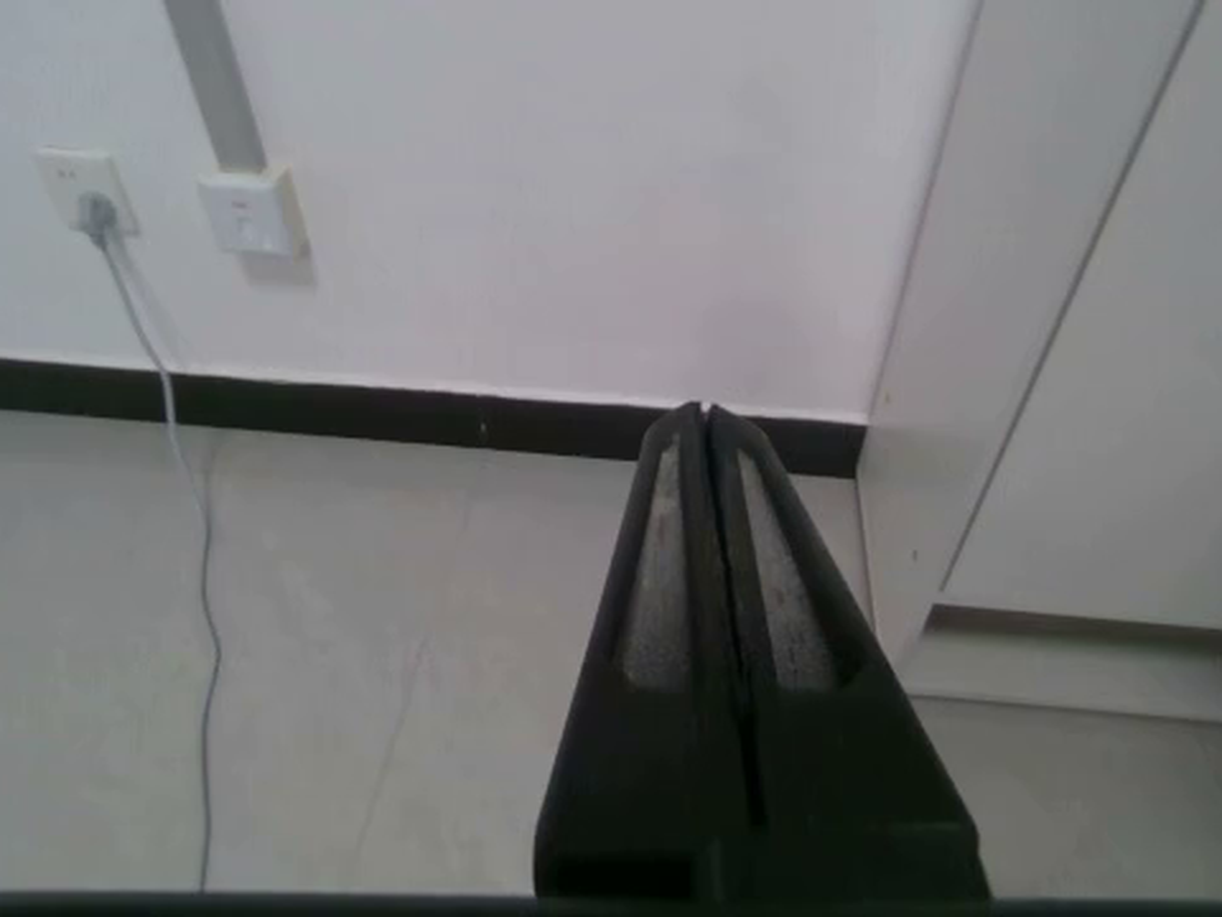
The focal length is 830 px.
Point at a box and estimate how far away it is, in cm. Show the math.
Pixel: (253, 210)
Endpoints: (211, 227), (298, 206)
Span in the image = sqrt((298 - 211)^2 + (227 - 206)^2) = 89 px
Physical span: about 7.1 cm
Depth = focal length * physical span / span in the image = 830 * 7.1 / 89 = 66.2 cm
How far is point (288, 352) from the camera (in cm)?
74.6
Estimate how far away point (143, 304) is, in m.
0.721
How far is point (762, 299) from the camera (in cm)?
69.0
